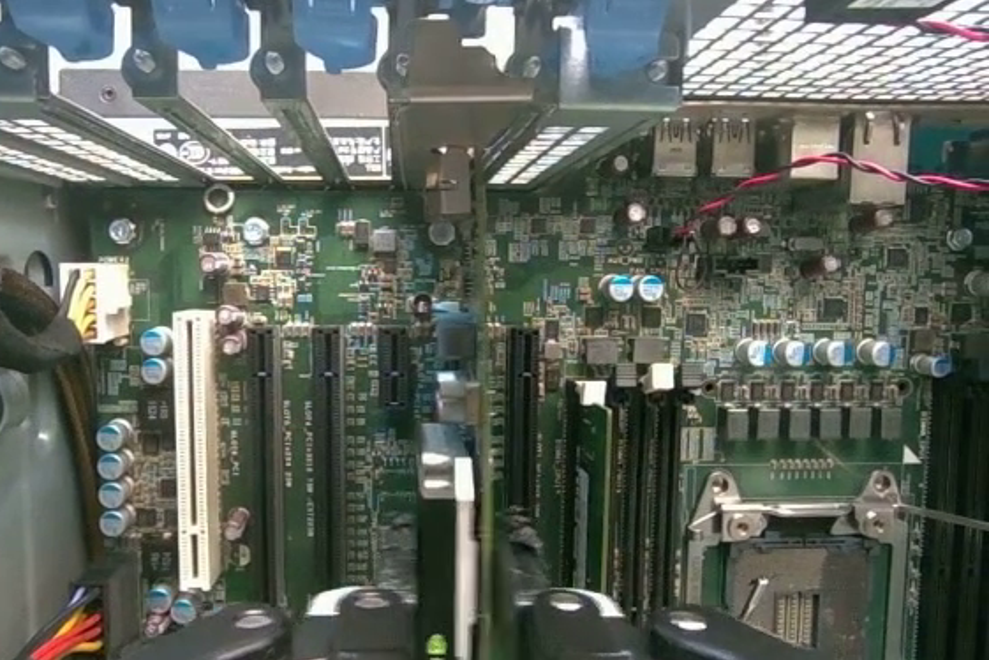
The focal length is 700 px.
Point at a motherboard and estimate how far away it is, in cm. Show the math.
Pixel: (693, 408)
Edge pixels: (105, 482), (928, 401)
Size in pixels = √((928 - 105)² + (482 - 401)²) = 827 px
Actual size ≈ 26.8 cm
Depth = focal length · actual size / size in pixels = 700 · 26.8 / 827 = 22.7 cm
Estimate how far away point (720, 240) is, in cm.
22.0
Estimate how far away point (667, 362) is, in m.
0.22
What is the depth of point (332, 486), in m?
0.22
